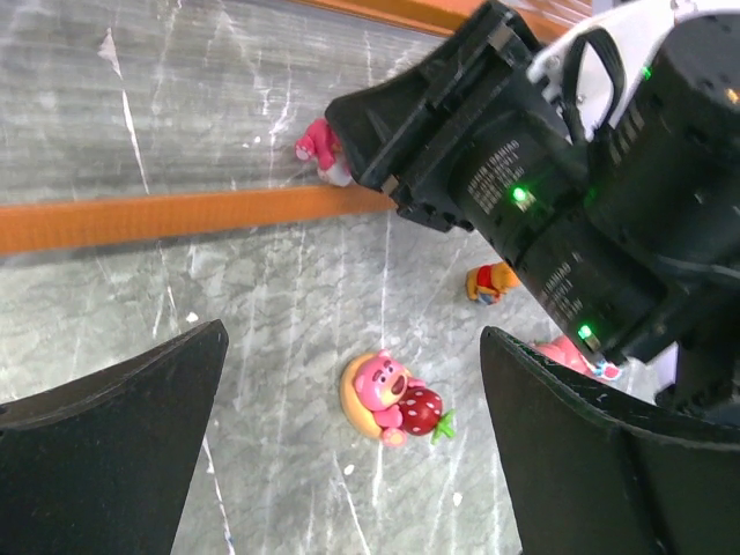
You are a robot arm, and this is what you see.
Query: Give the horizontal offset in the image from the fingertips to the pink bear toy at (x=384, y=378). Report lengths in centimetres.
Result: 1.5 right
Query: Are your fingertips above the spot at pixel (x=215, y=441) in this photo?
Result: yes
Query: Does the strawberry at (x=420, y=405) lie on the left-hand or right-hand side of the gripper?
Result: right
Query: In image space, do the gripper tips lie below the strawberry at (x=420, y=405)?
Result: no
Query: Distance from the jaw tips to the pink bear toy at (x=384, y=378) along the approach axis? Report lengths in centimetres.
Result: 5.5
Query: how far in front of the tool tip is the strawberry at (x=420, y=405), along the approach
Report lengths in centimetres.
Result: 3.9
